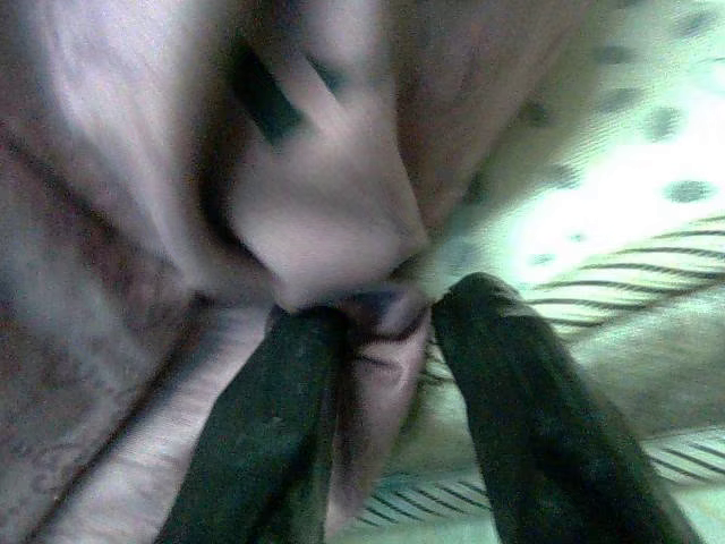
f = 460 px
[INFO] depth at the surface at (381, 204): 6.7 cm
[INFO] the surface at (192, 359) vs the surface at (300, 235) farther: the surface at (192, 359)
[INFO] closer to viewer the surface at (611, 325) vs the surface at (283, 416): the surface at (283, 416)
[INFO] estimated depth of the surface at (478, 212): 9.6 cm
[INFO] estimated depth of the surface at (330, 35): 6.5 cm
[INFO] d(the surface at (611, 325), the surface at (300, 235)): 6.1 cm
